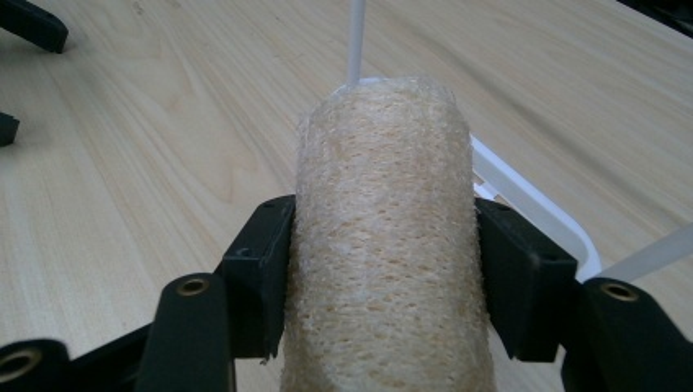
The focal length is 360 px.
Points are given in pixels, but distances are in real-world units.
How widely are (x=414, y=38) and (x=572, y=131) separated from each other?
5.12 inches

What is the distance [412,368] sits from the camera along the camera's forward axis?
5.3cm

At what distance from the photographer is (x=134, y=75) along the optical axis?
9.27 inches

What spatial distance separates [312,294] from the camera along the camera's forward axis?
0.211ft

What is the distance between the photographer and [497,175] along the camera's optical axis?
190mm

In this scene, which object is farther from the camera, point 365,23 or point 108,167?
point 365,23

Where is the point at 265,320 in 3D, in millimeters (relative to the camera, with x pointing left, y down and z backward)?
(15, 24, -67)

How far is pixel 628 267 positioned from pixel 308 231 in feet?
0.390

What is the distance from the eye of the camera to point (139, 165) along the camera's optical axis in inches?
7.77

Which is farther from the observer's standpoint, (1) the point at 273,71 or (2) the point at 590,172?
(1) the point at 273,71

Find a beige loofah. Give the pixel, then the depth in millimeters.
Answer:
(384, 237), 62 millimeters

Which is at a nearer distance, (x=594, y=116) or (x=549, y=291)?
(x=549, y=291)

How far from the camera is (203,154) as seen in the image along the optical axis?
20.3 centimetres

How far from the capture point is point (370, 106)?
72 millimetres

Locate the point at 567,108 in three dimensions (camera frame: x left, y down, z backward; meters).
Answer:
(-0.148, -0.058, -0.236)

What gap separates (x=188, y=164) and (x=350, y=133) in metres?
0.156

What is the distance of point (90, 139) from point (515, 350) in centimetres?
23.6

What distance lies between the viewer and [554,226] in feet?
0.579
